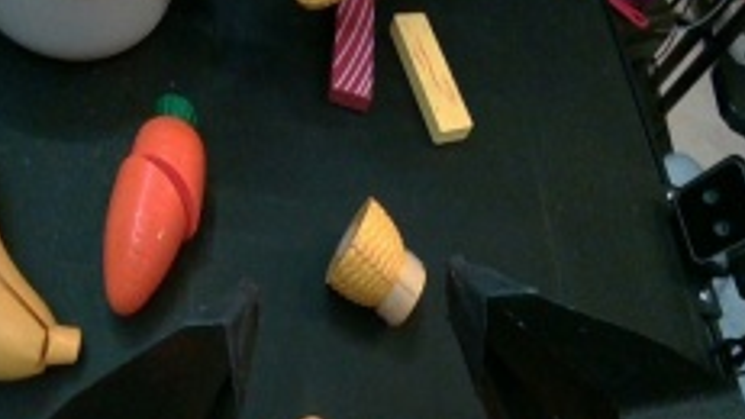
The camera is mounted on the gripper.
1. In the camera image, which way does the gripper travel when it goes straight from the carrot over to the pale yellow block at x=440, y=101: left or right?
right
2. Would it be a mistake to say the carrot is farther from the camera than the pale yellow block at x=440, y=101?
yes
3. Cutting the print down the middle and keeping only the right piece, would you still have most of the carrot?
no
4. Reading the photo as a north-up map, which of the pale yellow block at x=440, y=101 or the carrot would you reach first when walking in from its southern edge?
the carrot
